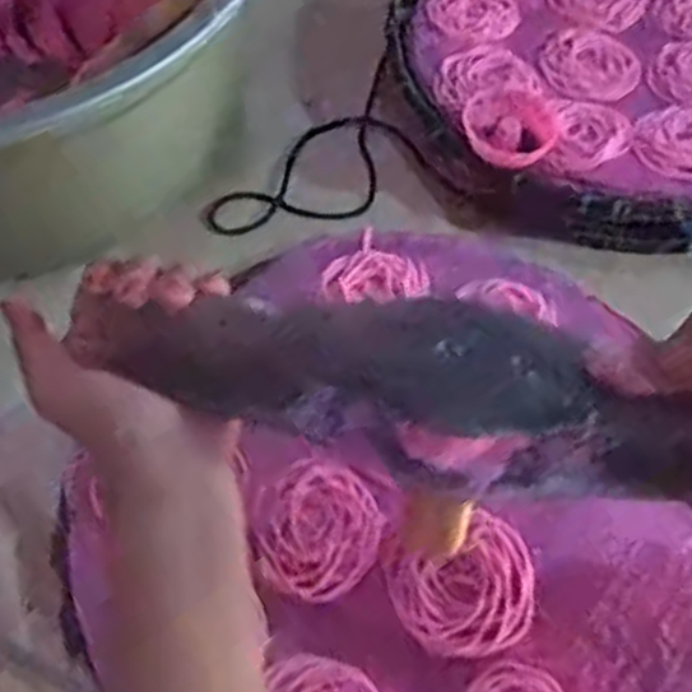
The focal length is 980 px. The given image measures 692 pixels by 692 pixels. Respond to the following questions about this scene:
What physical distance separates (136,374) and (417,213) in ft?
0.967

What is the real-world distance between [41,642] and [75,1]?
498mm

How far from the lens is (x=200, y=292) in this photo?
1.410 feet

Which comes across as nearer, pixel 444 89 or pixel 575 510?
pixel 575 510

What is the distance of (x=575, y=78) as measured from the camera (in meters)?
0.705

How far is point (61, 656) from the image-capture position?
50.7cm

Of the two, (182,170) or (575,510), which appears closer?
(575,510)

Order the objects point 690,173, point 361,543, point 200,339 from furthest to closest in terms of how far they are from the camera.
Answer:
point 690,173
point 361,543
point 200,339

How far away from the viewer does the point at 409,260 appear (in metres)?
0.630

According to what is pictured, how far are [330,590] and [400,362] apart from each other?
15.5cm

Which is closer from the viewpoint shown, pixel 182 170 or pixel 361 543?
pixel 361 543

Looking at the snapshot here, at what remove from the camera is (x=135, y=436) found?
1.443ft

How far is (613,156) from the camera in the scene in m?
0.650

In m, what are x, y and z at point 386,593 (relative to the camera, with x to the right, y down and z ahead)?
(0.020, 0.122, 0.507)

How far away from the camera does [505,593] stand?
0.510 metres

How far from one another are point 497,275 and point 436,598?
0.716 ft

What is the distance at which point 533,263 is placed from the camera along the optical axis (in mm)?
644

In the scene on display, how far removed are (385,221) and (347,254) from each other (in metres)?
0.057

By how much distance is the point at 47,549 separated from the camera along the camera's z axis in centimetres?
54.4

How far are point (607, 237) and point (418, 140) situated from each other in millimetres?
157

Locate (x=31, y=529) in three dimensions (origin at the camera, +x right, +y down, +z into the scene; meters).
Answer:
(-0.171, 0.098, 0.550)

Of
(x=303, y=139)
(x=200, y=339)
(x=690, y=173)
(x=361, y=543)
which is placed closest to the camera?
(x=200, y=339)

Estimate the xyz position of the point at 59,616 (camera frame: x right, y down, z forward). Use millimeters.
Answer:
(-145, 134, 514)
